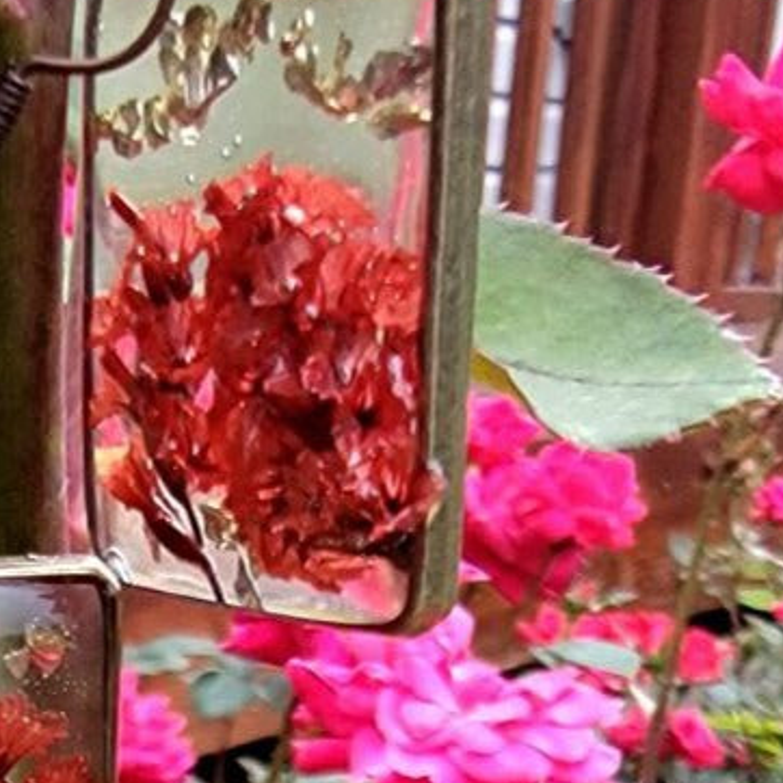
the dried red flower in resin seen at x=267, y=379 depth value ... 12.2 cm.
the rectangular resin earring seen at x=286, y=251 depth value ... 12.2 cm.
the spot at pixel x=427, y=68 depth value ... 11.6 cm.
the spot at pixel x=206, y=258 depth value ... 12.4 cm.
